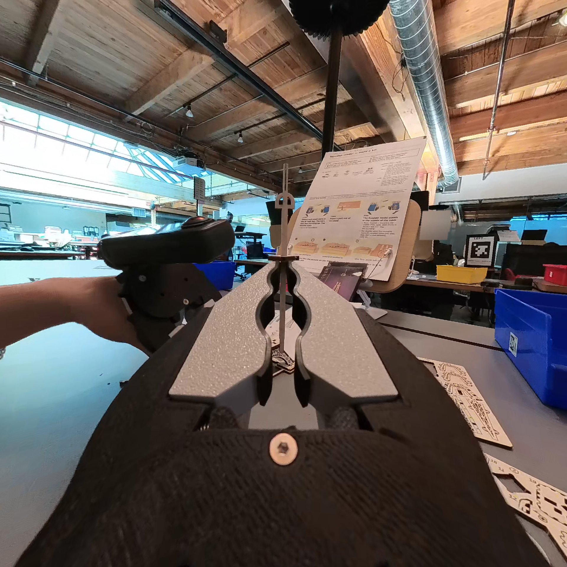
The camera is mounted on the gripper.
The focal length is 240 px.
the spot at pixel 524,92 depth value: 3.62 m
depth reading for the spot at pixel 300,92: 3.59 m
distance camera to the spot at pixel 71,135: 4.64 m
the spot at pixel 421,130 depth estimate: 3.81 m
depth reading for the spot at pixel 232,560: 0.04 m
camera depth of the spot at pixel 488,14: 2.28 m
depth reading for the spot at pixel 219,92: 3.99 m
